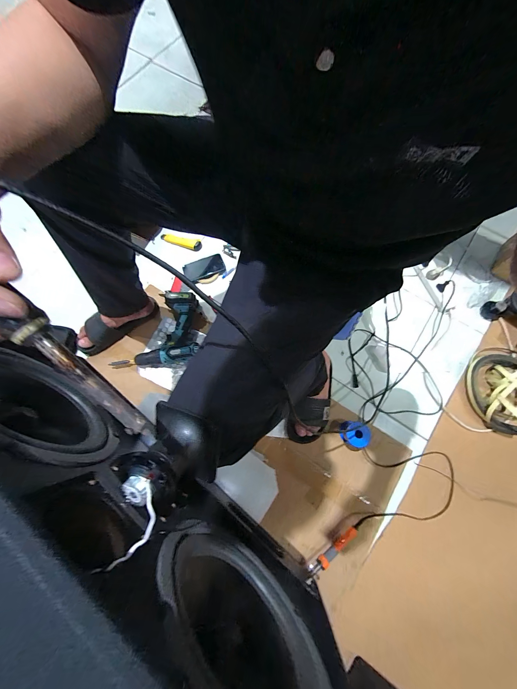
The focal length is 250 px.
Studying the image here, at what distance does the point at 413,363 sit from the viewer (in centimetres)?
79.6

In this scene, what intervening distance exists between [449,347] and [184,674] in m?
0.982

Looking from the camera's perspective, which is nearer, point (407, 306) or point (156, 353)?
point (156, 353)

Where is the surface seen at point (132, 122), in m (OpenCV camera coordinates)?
(-0.170, -0.298, 0.332)

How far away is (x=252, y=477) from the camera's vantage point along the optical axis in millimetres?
453

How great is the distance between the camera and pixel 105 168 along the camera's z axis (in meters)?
0.324

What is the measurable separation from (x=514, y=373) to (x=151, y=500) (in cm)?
97.8

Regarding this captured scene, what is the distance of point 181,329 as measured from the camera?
2.509 feet

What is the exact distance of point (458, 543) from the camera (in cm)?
65.5

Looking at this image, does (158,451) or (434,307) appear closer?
(158,451)

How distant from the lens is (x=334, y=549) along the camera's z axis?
2.090 ft

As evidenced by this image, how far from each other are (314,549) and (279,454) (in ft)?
0.798

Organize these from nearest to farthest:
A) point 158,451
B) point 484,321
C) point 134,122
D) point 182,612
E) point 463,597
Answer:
point 182,612 → point 158,451 → point 134,122 → point 463,597 → point 484,321

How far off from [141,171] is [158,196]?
0.036 metres

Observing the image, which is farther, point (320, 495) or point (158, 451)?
point (320, 495)

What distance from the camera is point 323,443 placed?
74.4 cm

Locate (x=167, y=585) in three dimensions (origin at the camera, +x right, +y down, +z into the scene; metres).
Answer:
(-0.075, 0.201, 0.206)

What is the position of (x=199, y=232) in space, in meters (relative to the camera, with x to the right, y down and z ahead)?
(-0.101, -0.194, 0.427)

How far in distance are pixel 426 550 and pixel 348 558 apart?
20.8cm

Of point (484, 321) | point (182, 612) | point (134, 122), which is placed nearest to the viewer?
point (182, 612)

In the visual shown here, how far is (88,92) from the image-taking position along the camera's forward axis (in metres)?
0.287

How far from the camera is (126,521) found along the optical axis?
25.2 cm

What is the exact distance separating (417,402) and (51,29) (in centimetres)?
101.4
